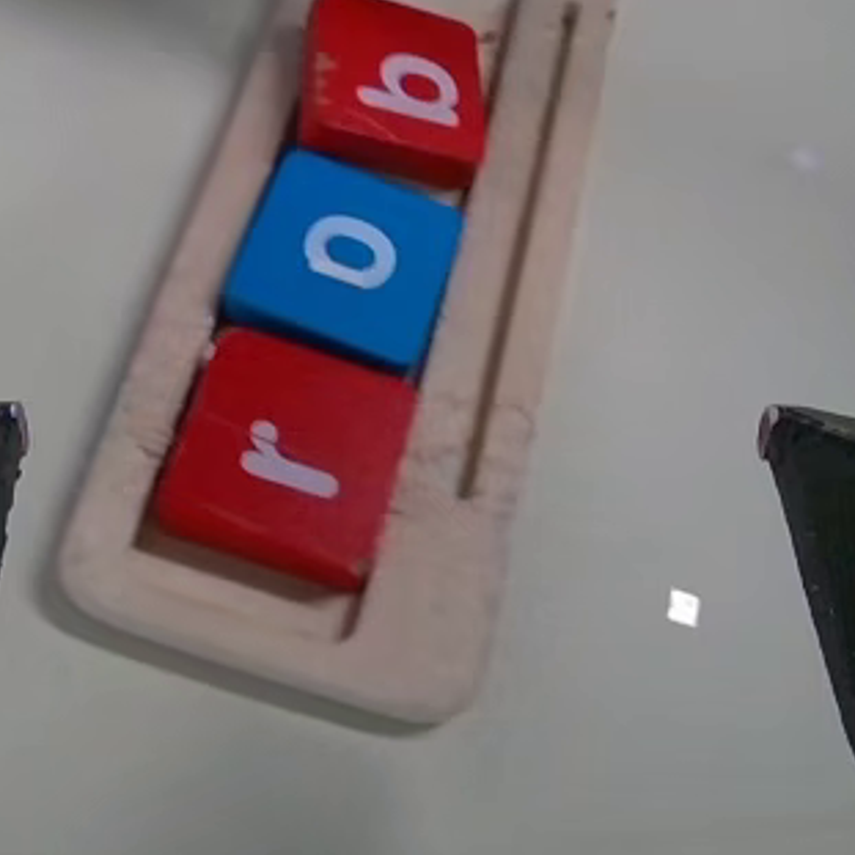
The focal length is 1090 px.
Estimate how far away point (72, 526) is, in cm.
14.7
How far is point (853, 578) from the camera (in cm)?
8.7
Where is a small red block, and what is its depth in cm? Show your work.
Pixel: (281, 468)
Opposite edges: (185, 423), (391, 492)
Apparent span = √((391 − 185)² + (492 − 423)²) = 217 px
Physical span ≈ 3.0 cm
Distance = focal length × physical span / apparent span = 1090 × 3.0 / 217 = 15.1 cm
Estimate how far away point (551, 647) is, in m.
0.152
